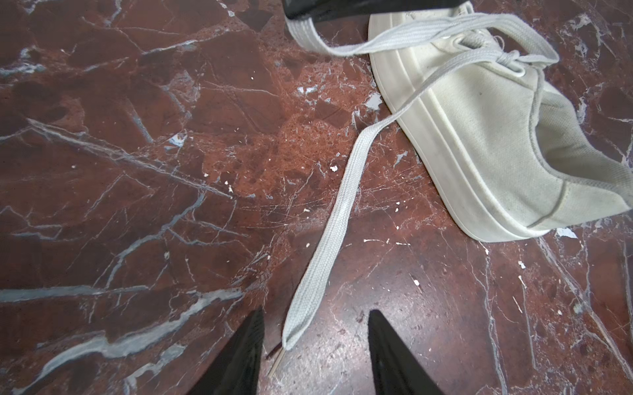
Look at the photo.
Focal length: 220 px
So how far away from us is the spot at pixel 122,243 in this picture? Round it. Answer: about 15cm
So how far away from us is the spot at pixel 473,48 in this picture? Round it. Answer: about 17cm
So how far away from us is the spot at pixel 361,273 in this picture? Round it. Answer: about 18cm
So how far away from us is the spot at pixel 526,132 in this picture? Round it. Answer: about 15cm
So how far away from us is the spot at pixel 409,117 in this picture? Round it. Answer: about 20cm
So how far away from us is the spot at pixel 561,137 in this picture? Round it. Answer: about 16cm
